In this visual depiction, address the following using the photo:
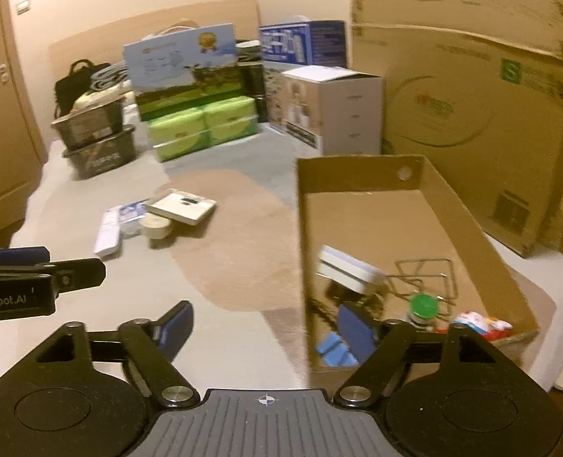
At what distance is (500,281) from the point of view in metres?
0.254

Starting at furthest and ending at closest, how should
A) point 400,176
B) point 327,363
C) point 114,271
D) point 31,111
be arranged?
point 31,111, point 400,176, point 114,271, point 327,363

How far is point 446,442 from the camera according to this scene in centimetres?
3.9

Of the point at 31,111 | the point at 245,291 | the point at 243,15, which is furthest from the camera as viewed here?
the point at 243,15

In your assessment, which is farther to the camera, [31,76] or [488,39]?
[31,76]

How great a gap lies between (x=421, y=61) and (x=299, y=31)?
10.16 inches

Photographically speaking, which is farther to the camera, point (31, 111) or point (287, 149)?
point (31, 111)

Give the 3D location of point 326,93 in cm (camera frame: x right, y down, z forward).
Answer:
(6.9, -20.1, 41.8)

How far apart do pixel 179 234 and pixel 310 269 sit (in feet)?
0.674

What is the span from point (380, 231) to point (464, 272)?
0.131 m

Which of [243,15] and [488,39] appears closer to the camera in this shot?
[488,39]

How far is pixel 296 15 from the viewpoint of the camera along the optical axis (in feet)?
4.577

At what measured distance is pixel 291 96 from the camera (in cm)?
48.7

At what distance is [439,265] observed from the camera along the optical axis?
0.342 metres

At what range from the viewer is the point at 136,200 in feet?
1.739

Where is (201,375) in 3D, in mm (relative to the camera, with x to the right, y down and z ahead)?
(-74, 138, 255)

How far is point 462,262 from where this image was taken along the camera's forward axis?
0.339 metres

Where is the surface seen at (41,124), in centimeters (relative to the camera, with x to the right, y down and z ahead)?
(-142.3, -64.0, 131.0)

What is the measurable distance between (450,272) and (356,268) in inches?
5.86

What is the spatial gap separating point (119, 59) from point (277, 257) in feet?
5.414

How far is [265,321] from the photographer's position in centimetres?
30.3

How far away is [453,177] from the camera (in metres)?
0.406

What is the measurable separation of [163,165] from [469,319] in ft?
2.118
